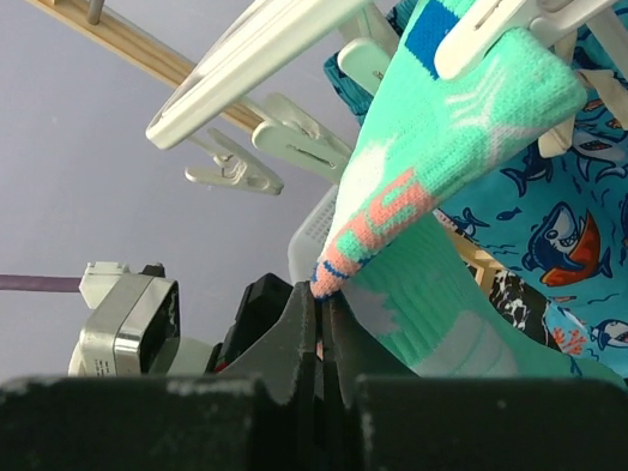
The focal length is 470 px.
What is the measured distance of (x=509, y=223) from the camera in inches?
12.39

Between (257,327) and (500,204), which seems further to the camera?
(500,204)

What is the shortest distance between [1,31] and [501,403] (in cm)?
103.1

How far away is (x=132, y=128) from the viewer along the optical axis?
911 mm

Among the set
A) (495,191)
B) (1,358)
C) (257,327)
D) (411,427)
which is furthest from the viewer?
(1,358)

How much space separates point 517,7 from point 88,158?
900 millimetres

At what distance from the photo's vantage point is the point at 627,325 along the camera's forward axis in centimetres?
38.1

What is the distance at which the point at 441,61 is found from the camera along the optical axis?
0.385 feet

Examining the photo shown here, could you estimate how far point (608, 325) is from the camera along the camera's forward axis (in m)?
0.382

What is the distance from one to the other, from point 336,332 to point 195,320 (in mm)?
908

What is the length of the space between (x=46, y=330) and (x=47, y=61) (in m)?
0.483

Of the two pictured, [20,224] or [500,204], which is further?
[20,224]

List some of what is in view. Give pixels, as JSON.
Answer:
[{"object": "hanger", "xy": [297, 8]}]

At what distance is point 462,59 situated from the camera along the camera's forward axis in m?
0.112

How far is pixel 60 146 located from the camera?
2.797 feet

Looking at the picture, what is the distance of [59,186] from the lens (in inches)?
33.40

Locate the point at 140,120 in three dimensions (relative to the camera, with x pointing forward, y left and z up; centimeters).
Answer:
(91.9, 33.8, 22.5)

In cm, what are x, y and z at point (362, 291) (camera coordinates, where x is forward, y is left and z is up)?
(14.7, -1.5, -1.8)
